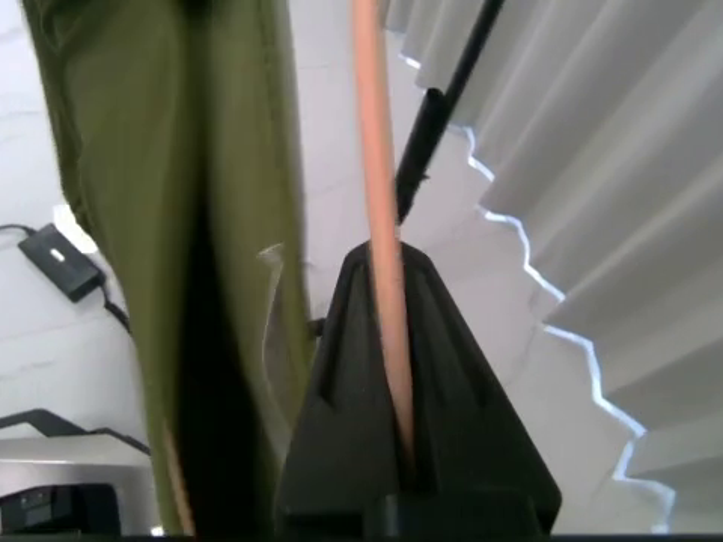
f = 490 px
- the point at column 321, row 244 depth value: 1.40 m.
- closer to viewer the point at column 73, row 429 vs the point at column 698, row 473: The point at column 73, row 429.
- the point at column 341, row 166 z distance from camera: 1.55 m.
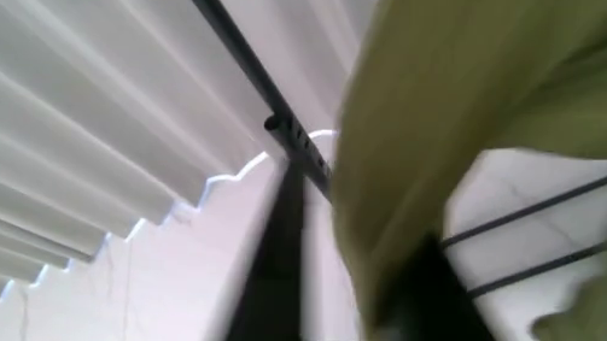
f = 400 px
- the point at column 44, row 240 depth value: 1.46 m.
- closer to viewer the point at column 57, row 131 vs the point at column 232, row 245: The point at column 57, row 131.
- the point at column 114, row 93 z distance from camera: 1.13 m.
